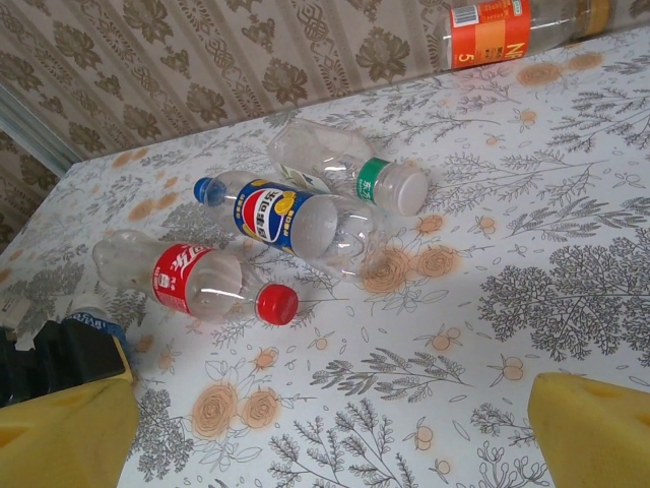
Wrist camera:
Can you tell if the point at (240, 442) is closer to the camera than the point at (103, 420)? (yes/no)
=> no
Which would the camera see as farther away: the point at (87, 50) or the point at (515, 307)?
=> the point at (87, 50)
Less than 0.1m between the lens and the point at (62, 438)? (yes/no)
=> yes
